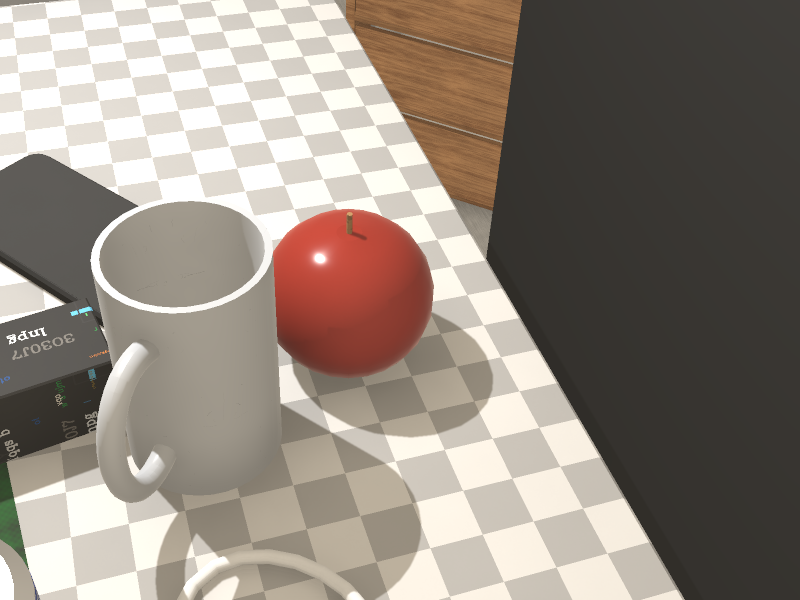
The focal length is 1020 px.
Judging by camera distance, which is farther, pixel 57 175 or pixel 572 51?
pixel 572 51

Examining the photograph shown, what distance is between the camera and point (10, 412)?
1.361 ft

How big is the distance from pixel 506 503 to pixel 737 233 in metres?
0.287

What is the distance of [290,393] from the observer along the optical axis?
1.536 feet

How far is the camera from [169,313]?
1.156 feet

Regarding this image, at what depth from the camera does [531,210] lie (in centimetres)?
92.6

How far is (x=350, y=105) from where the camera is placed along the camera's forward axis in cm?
64.6

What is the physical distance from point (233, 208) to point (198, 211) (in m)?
0.016

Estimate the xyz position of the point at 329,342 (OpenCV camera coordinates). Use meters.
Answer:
(-0.030, 0.018, 0.434)

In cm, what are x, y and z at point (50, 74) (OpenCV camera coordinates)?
(-22.5, -14.5, 65.6)

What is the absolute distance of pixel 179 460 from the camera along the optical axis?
1.342ft

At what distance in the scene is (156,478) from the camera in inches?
15.56

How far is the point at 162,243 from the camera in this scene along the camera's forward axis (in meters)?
0.408

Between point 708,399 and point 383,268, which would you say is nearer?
point 383,268

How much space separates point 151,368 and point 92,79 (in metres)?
0.343

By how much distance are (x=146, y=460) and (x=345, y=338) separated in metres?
0.096

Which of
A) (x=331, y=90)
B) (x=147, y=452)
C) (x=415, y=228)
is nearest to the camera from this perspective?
(x=147, y=452)

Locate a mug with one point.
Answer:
(187,353)
